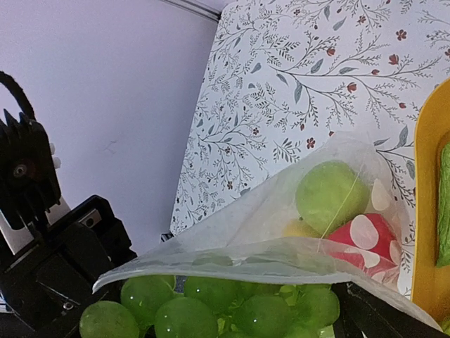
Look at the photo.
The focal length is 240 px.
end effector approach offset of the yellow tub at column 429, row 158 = 0.086 m
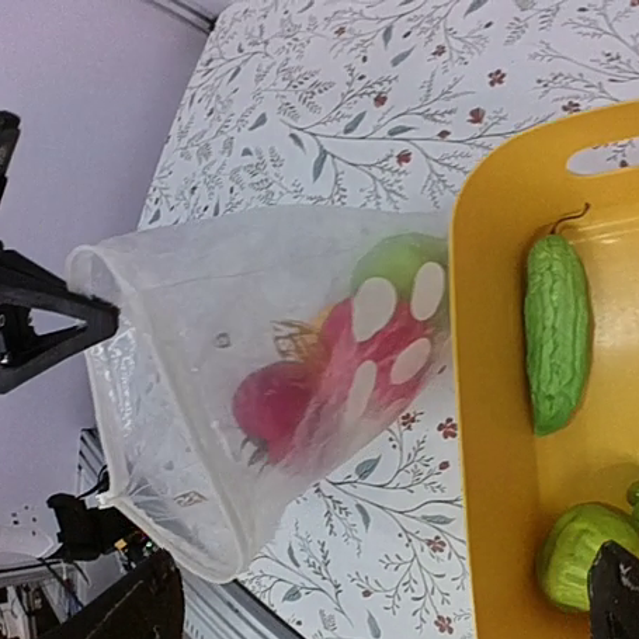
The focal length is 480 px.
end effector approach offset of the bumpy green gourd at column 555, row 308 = 0.198 m
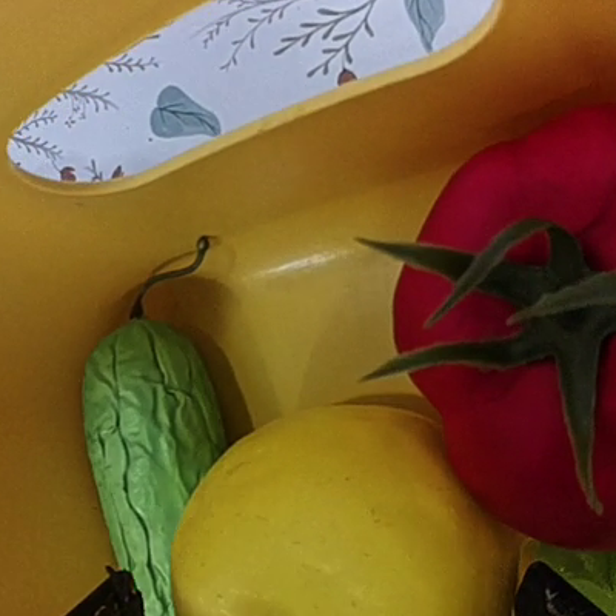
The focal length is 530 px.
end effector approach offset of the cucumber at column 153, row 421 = 0.044 m
